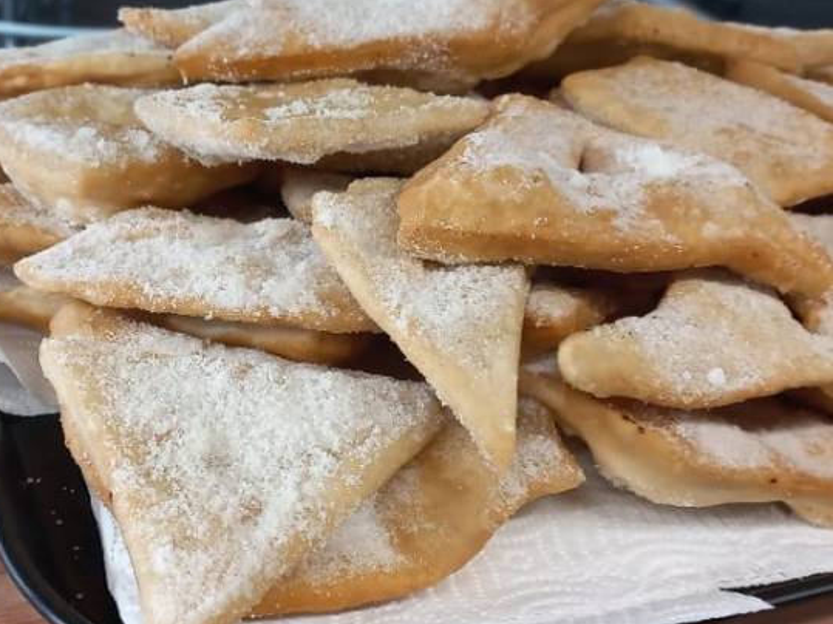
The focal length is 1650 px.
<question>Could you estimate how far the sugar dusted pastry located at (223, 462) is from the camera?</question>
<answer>I'd estimate 0.311 m.</answer>
